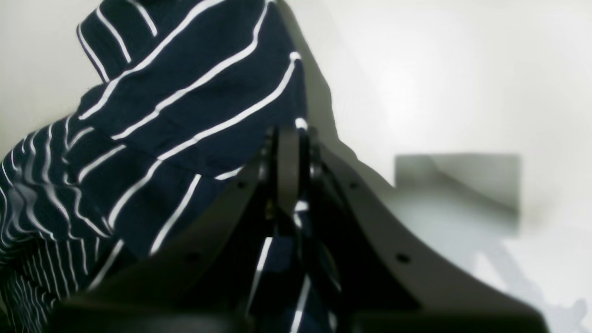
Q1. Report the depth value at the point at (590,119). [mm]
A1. Somewhere near 102 millimeters.

